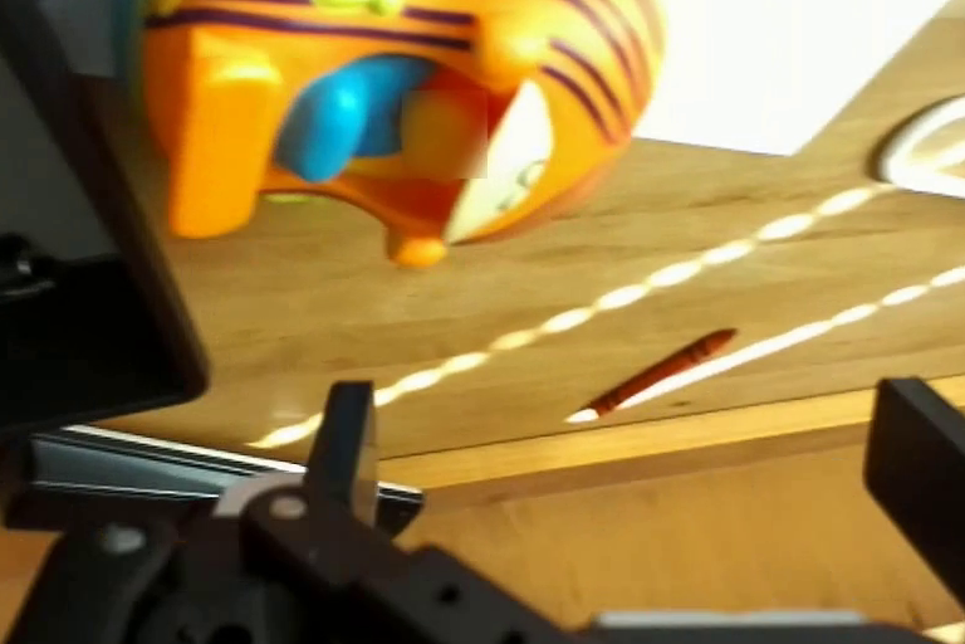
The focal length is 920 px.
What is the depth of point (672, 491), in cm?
52.0
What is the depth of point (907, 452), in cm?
14.7
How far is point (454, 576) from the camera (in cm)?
9.3
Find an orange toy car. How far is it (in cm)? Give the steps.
Position in the image: (396, 52)
Edge pixels: (133, 51), (662, 51)
Apparent size = 662 - 133 = 529 px
True size ~ 10.8 cm
Distance from the camera = focal length * true size / apparent size = 920 * 10.8 / 529 = 18.8 cm
